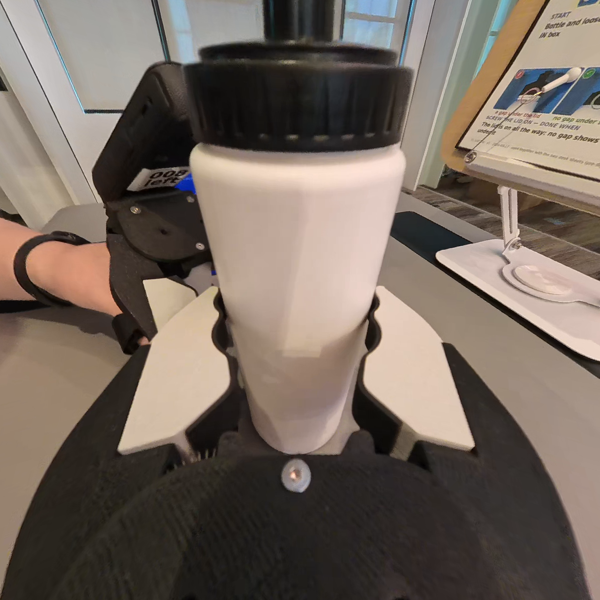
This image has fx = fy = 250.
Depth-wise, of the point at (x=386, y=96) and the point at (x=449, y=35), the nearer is the point at (x=386, y=96).
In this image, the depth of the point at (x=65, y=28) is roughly 1.7 m.
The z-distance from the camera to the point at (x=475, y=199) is 2.9 m.
